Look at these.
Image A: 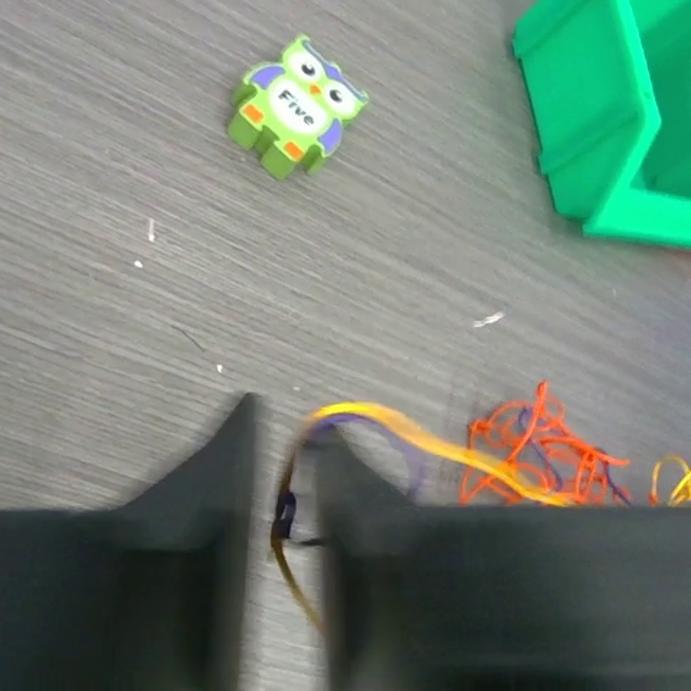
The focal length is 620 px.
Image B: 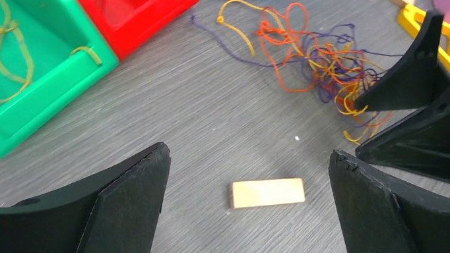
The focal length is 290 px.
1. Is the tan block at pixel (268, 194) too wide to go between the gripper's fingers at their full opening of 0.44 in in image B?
Yep.
